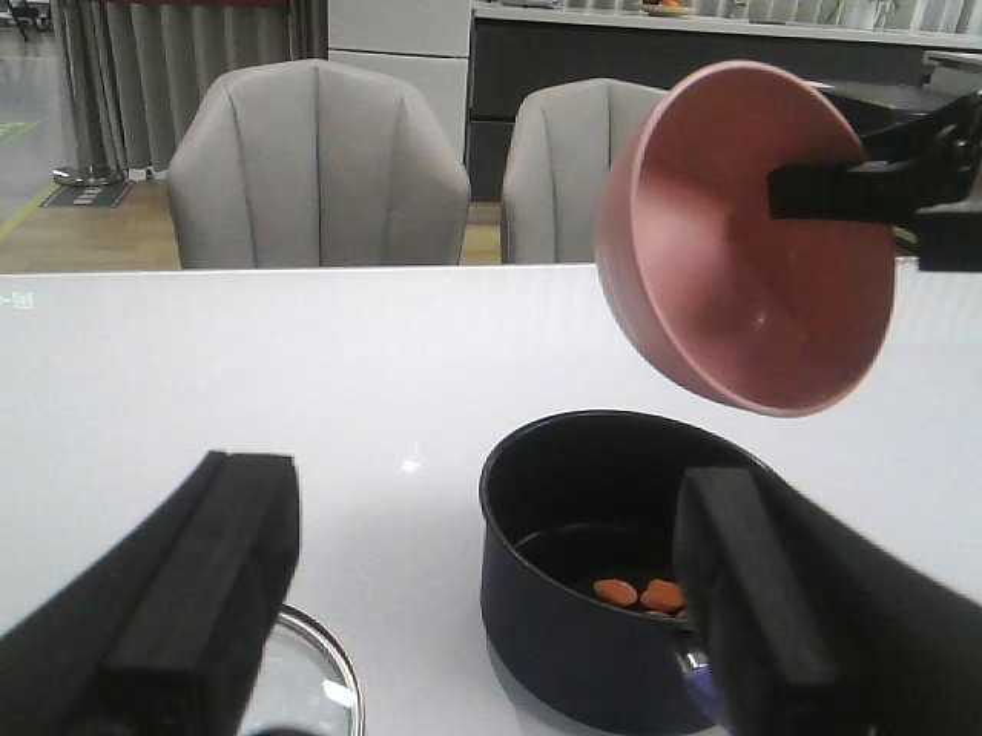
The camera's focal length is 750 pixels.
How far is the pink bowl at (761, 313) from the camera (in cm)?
28.6
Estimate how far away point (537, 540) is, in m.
0.473
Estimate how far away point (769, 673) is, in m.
0.079
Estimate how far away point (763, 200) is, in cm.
31.8
